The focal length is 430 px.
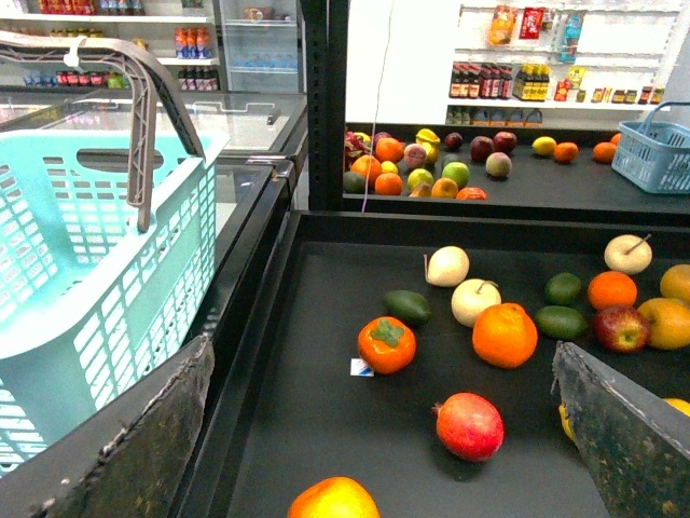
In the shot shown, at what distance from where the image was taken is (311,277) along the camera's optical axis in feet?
2.933

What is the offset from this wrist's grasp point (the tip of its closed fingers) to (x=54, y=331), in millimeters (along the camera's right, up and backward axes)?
(-176, -18, -144)

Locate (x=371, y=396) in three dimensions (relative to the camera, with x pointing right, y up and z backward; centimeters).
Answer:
(4.0, -19.3, -62.1)

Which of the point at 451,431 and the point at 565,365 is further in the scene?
the point at 451,431

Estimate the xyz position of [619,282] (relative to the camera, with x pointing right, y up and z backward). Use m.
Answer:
(0.506, -0.035, -0.783)

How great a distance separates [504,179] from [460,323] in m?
0.867

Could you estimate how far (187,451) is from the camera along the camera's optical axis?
89 mm

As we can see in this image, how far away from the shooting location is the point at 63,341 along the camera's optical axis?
0.831 ft

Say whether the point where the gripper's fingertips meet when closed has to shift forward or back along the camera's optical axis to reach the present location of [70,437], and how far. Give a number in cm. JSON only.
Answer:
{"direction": "back", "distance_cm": 3.7}

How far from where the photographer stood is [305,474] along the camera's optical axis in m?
0.516

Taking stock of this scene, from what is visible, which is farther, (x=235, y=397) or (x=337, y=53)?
(x=337, y=53)

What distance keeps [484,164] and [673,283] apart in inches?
34.93

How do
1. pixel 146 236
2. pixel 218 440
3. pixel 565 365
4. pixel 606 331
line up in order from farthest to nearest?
pixel 606 331 > pixel 218 440 > pixel 146 236 > pixel 565 365

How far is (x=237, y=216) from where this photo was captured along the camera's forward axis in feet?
2.530

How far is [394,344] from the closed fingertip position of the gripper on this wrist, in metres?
0.543

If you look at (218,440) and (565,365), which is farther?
(218,440)

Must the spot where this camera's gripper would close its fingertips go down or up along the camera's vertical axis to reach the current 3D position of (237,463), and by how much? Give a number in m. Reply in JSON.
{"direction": "down", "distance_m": 0.217}

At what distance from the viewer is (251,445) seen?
0.547m

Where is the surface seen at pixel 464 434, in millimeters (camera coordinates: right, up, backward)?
(143, -204, -510)

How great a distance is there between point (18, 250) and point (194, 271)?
0.229 m

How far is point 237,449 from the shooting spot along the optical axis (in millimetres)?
505

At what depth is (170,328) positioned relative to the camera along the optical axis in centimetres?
43.4

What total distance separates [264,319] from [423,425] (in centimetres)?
27.6

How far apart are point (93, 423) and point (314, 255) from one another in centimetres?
90.9

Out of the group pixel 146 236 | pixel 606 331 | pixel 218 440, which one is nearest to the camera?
pixel 146 236

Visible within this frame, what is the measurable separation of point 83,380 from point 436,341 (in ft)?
1.812

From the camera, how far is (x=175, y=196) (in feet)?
1.206
